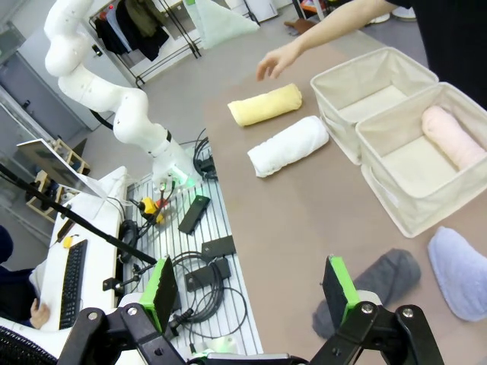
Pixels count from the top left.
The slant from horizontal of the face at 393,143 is 86°.
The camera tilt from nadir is 45°.
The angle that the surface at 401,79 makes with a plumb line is 6°.
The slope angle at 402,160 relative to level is 2°.
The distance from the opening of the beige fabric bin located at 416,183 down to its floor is 13.7 centimeters.
